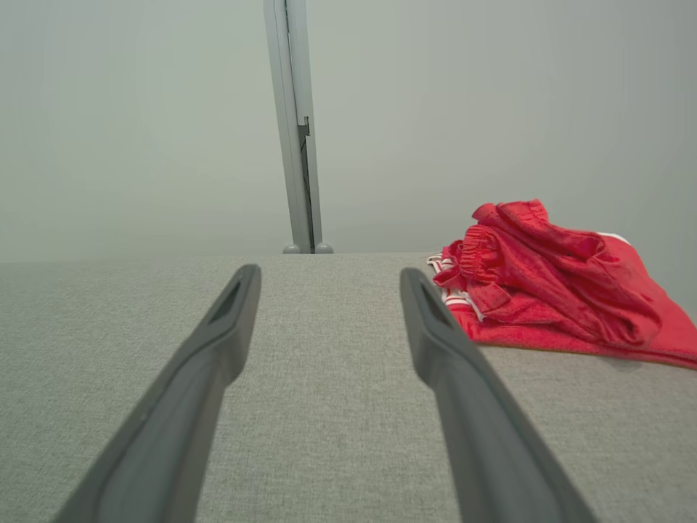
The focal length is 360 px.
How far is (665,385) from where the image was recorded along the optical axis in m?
0.255

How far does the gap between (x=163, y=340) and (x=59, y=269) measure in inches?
11.63

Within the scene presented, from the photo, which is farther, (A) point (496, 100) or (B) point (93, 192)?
(B) point (93, 192)

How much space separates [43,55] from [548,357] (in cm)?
92.3

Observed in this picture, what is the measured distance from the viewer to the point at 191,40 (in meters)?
0.596

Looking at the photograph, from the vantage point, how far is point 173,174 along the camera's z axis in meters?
0.712

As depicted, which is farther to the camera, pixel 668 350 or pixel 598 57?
pixel 598 57

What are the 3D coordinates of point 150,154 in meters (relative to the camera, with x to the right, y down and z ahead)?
(-0.399, -0.217, 0.695)

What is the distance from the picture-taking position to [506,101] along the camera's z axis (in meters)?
0.619

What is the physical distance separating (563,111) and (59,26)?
0.905 m

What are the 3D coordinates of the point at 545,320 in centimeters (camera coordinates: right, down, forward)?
(15.4, 4.6, 28.5)

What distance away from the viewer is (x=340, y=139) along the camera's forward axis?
2.183 ft

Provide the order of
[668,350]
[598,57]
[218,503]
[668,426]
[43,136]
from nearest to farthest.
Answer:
[218,503] → [668,426] → [668,350] → [598,57] → [43,136]

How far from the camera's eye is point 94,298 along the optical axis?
37.0cm

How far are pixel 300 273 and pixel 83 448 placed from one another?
0.822 ft

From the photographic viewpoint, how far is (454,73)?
603mm

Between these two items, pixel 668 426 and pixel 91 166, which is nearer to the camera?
pixel 668 426

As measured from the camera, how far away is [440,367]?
0.079m

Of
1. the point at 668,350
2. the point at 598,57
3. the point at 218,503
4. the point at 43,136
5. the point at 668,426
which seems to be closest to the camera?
the point at 218,503

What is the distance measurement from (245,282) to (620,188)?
802 millimetres

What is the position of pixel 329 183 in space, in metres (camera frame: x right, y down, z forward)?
(-0.040, -0.157, 0.707)

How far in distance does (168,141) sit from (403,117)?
0.455m

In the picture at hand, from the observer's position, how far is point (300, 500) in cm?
18.9
